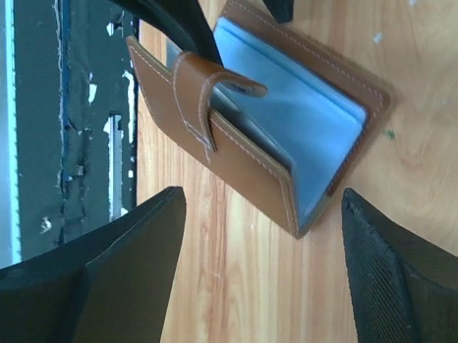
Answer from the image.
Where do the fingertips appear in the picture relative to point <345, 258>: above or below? The fingertips appear above point <345, 258> in the picture.
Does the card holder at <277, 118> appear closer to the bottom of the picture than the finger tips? No.
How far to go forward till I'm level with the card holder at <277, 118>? Still 6.1 cm.
